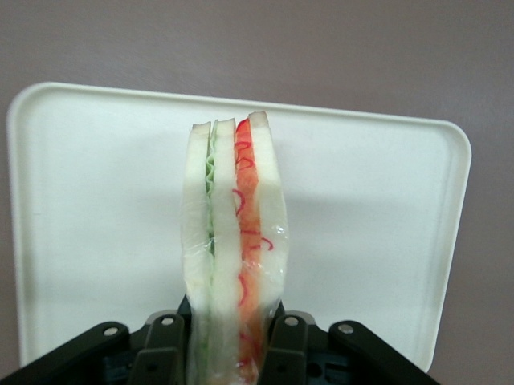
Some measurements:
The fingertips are 0.116 m off the table.
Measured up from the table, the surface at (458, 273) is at 0.000 m.
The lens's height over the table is 0.268 m.
